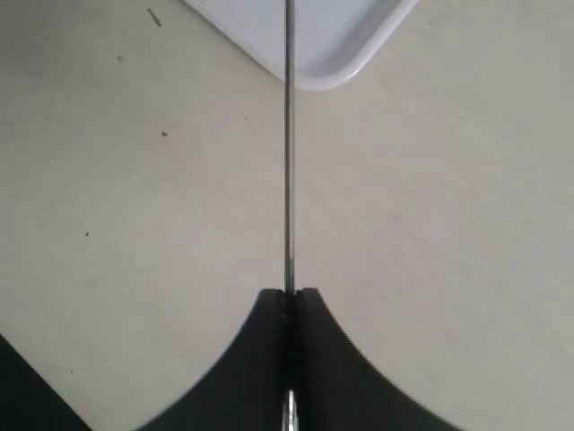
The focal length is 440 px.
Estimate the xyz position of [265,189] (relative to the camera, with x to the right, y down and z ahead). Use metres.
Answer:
(-0.012, -0.004, 0.245)

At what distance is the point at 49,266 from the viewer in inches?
10.93

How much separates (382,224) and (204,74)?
0.13m

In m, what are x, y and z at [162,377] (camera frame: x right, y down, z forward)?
(-0.071, 0.103, 0.256)

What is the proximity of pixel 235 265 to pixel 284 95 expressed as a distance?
9.8cm

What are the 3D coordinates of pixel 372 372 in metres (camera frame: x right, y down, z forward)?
(0.015, 0.030, 0.078)

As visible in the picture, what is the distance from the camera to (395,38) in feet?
0.76

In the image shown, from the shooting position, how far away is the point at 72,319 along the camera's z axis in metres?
0.27

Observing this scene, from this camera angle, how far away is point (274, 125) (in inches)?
9.66

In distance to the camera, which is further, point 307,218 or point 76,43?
point 76,43

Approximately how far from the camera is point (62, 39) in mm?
282

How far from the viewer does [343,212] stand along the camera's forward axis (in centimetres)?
23.4

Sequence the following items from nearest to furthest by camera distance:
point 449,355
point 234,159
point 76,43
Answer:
point 449,355 < point 234,159 < point 76,43

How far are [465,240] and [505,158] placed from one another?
0.144 feet

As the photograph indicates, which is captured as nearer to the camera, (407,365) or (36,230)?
(407,365)

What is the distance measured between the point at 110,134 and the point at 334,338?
22.6 cm

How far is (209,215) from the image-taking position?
0.830ft

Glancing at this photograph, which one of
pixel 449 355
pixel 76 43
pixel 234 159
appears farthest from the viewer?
pixel 76 43

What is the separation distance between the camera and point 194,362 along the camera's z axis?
25.1cm

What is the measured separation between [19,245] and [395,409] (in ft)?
0.94

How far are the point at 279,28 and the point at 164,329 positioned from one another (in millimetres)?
183

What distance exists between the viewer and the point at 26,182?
0.932 feet
